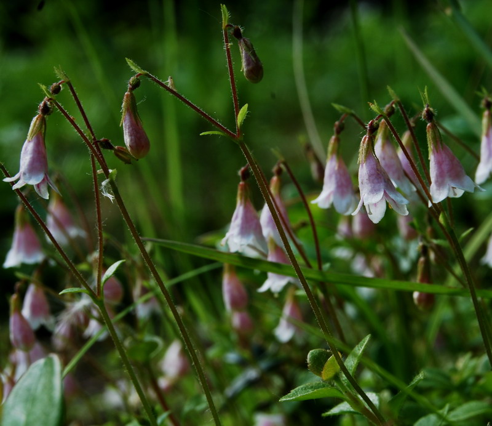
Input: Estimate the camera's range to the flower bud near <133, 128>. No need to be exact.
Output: Approx. 11cm.
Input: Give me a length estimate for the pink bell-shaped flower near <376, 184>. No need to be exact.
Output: Approx. 1cm.
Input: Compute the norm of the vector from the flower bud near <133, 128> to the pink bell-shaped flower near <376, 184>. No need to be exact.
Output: Approx. 3cm.
